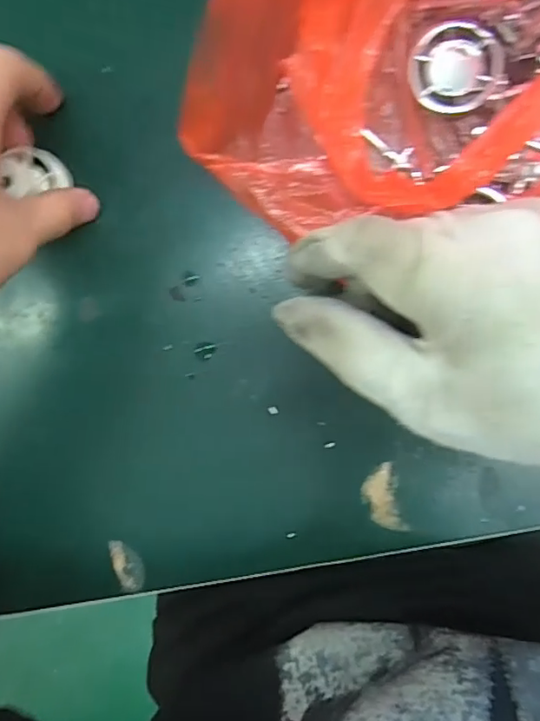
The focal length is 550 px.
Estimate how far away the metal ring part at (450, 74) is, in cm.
24.5
